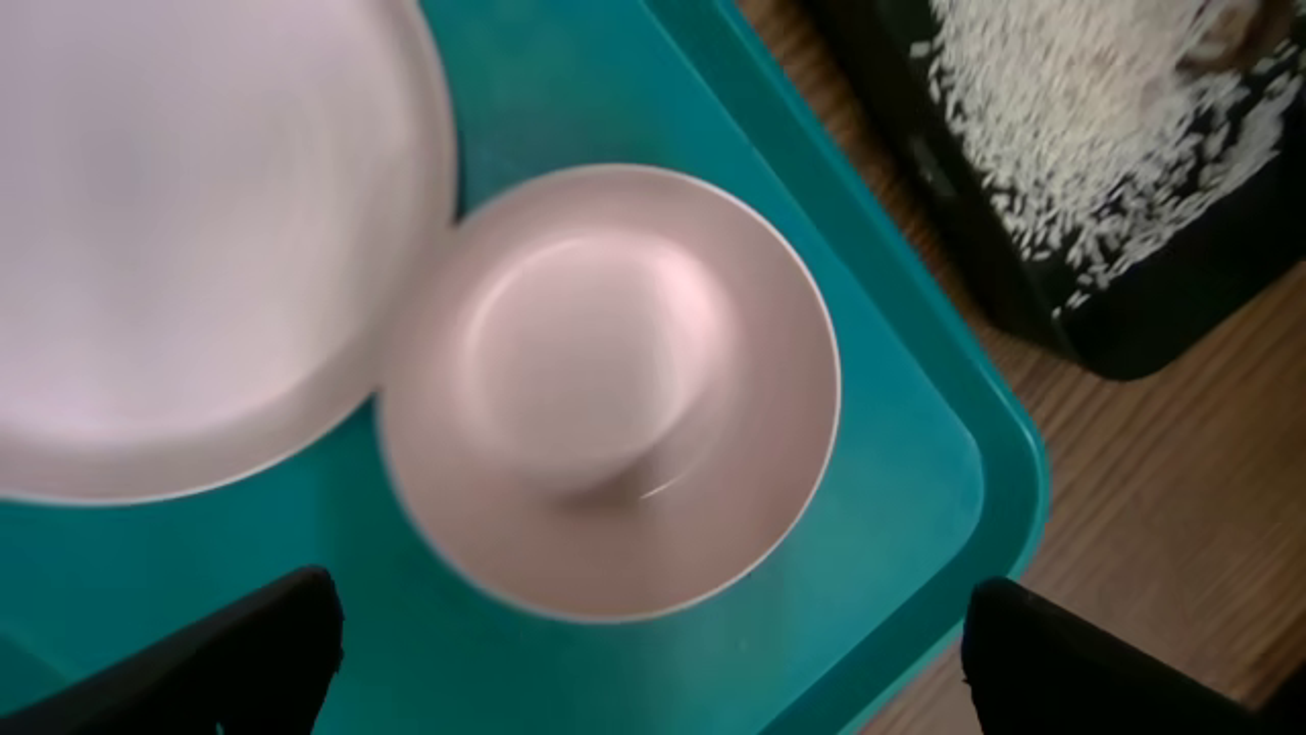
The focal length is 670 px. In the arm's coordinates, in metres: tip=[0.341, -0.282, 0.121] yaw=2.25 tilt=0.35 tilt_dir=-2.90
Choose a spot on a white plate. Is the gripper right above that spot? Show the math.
White plate: at (229, 176)
Where the gripper would land: (595, 423)
Error right in the picture ≈ -0.103 m
Error up in the picture ≈ 0.074 m
Picture right, in the arm's axes = (cos(yaw), sin(yaw)) = (cos(2.25), sin(2.25)) = (-0.628, 0.778)
Picture up, in the arm's axes = (-sin(yaw), cos(yaw)) = (-0.778, -0.628)
Move = error right × picture right + error up × picture up = -0.103 × (-0.628, 0.778) + 0.074 × (-0.778, -0.628) = (0.007, -0.127) m
Goal = tip + move = (0.341, -0.282) + (0.007, -0.127) = (0.348, -0.409) m
Length of the move = √(0.007² + (-0.127)²) = 0.127 m
Lined up (within 0.02 m)? 0.127 ≥ 0.02, so no
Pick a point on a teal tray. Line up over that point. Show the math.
Teal tray: at (619, 80)
Where the gripper would land: (595, 423)
Error right in the picture ≈ 0.008 m
Error up in the picture ≈ 0.107 m
Picture right, in the arm's axes = (cos(yaw), sin(yaw)) = (cos(2.25), sin(2.25)) = (-0.628, 0.778)
Picture up, in the arm's axes = (-sin(yaw), cos(yaw)) = (-0.778, -0.628)
Move = error right × picture right + error up × picture up = 0.008 × (-0.628, 0.778) + 0.107 × (-0.778, -0.628) = (-0.088, -0.061) m
Goal = tip + move = (0.341, -0.282) + (-0.088, -0.061) = (0.253, -0.343) m
Length of the move = √((-0.088)² + (-0.061)²) = 0.107 m
Lined up before moving (within 0.02 m)? 0.107 ≥ 0.02, so no
